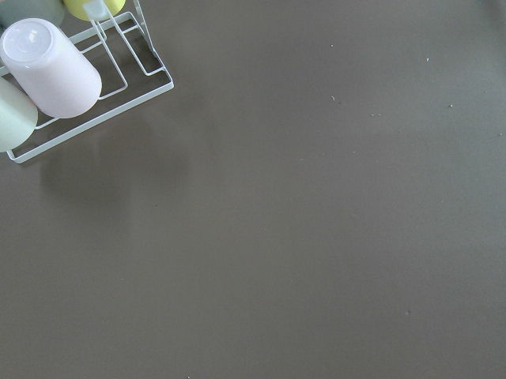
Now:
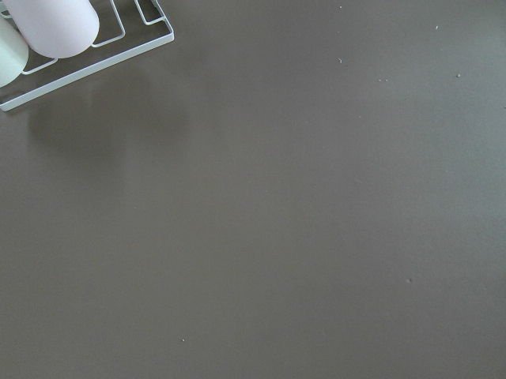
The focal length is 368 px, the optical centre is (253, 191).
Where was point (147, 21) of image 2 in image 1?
[147, 72]
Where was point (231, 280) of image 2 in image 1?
[233, 317]
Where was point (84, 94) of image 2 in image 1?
[91, 144]
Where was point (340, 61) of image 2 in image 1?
[333, 98]
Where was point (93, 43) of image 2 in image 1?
[99, 97]
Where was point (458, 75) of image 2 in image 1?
[450, 105]
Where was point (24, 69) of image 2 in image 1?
[37, 125]
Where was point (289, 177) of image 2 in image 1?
[287, 214]
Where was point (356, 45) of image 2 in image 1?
[349, 82]
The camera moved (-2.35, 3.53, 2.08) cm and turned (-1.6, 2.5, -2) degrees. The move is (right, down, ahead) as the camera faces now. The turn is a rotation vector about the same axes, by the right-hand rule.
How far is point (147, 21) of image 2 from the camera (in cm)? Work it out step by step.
Same point in image 1: (147, 72)
Lens distortion: small
Without the rotation = (147, 72) rotated by (1.6, -2.5, 2) degrees = (133, 55)
Disparity in y = 55 − 21 = 34 px
Pixels from centre = 55 − 191 = -136 px
Depth = (focal length × move down − pixels from centre × move ahead) / disparity = (368 × 3.53 − (-136) × 2.08) / 34 = (1299.04 − (-282.88)) / 34 = 1581.92 / 34 = 46.5 cm
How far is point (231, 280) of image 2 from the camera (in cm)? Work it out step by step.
Same point in image 1: (233, 317)
Lens distortion: small
Without the rotation = (233, 317) rotated by (1.6, -2.5, 2) degrees = (213, 305)
Disparity in y = 305 − 280 = 25 px
Pixels from centre = 305 − 191 = 114 px
Depth = (focal length × move down − pixels from centre × move ahead) / disparity = (368 × 3.53 − 114 × 2.08) / 25 = (1299.04 − 237.12) / 25 = 1061.92 / 25 = 42.5 cm
